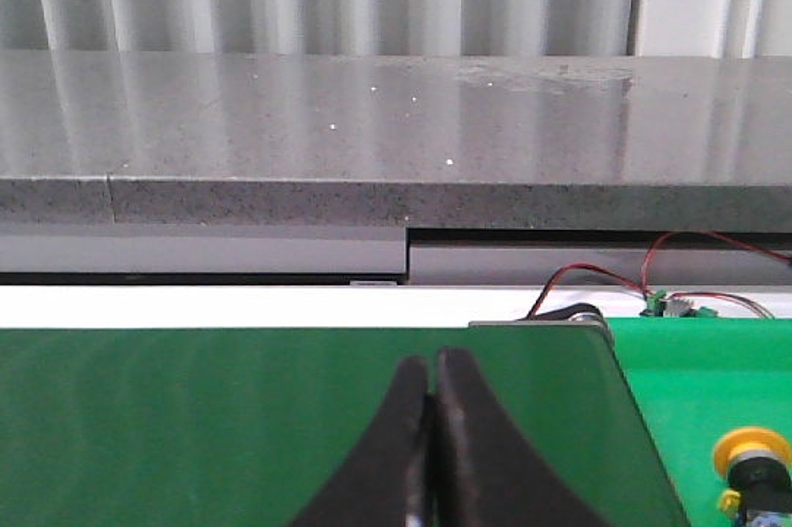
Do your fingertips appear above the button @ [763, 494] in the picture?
yes
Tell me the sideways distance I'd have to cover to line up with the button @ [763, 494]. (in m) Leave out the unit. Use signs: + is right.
+0.152
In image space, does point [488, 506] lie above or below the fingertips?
below
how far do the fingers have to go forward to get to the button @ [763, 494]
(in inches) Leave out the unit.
6.9
